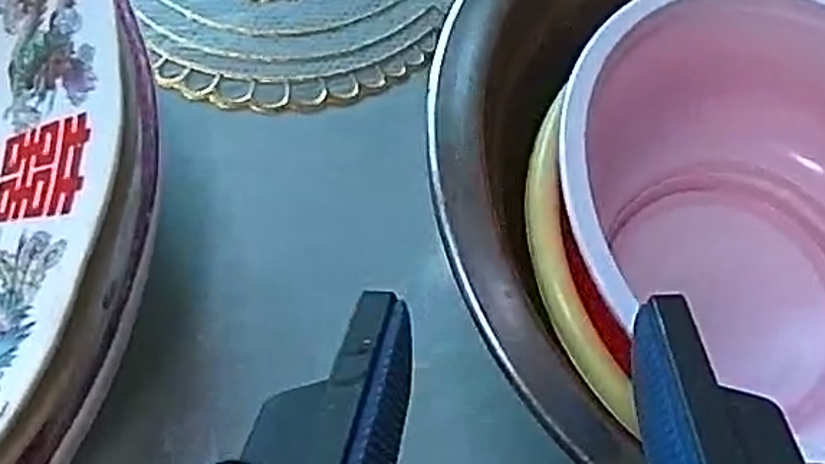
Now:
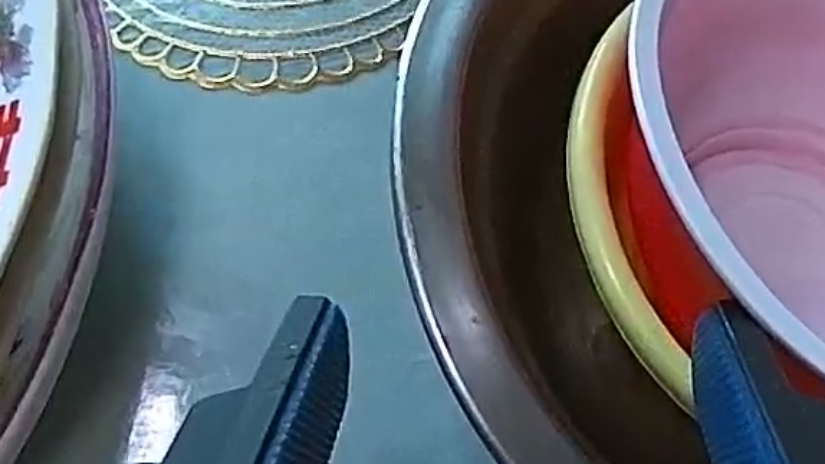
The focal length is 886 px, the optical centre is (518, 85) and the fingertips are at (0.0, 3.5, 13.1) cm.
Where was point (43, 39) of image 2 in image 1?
[106, 57]
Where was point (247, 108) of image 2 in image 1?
[264, 127]
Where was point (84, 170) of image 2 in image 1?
[139, 178]
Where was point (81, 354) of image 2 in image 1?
[134, 351]
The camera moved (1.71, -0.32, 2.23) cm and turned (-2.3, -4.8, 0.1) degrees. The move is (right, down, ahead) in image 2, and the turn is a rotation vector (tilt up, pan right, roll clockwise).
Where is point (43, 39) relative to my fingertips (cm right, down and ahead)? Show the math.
In image 1: (106, 57)
Lens distortion: too large to triangulate
Depth ≈ 13.4 cm
Right of the camera ≈ -8.0 cm
Down from the camera ≈ -0.8 cm
Offset = (right, down, depth) - fingertips = (-8.0, -0.8, 13.4) - (0.0, 3.5, 13.1) = (-8.0, -4.3, 0.3) cm
Is that point where the fingertips would close? no
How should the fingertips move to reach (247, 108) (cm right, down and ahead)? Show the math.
In image 1: (264, 127)
Lens distortion: small
Corrected for the turn = (264, 127) rotated by (2.3, 4.8, -0.1) degrees = (343, 91)
Parallax in x = 343 - 247 = 96 px
Pixels from centre = 343 - 518 = -175 px
Depth = (focal length · move right - pixels from centre · move ahead) / parallax = (886 · 1.71 - (-175) · 2.23) / 96 = (1515.06 - (-390.25)) / 96 = 1905.31 / 96 = 19.8 cm
Right of the camera ≈ -6.3 cm
Down from the camera ≈ 0.5 cm
Offset = (right, down, depth) - fingertips = (-6.3, 0.5, 19.8) - (0.0, 3.5, 13.1) = (-6.3, -3.0, 6.7) cm
Is that point where the fingertips would close? no
